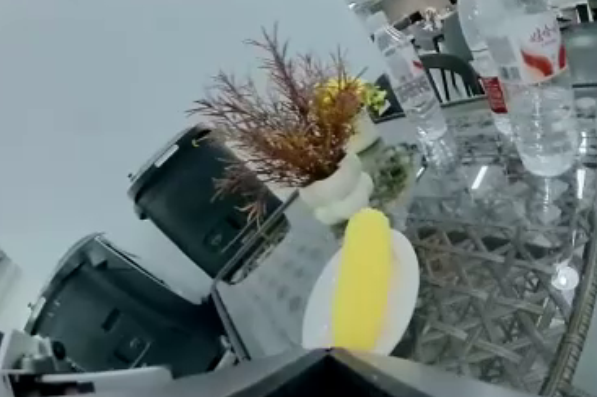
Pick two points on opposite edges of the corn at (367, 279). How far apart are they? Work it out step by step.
True size ≈ 4.7 cm
Endpoints: (339, 275), (389, 283)
Apparent size = sqrt((389 - 339)^2 + (283 - 275)^2) = 51 px
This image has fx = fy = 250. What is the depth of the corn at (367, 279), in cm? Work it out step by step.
Depth = focal length * true size / apparent size = 250 * 4.7 / 51 = 23.0 cm
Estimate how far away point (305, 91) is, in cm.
26.9
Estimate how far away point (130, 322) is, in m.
0.948
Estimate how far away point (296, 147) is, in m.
0.285
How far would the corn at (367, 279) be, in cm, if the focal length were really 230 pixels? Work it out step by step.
Depth = focal length * true size / apparent size = 230 * 4.7 / 51 = 21.2 cm
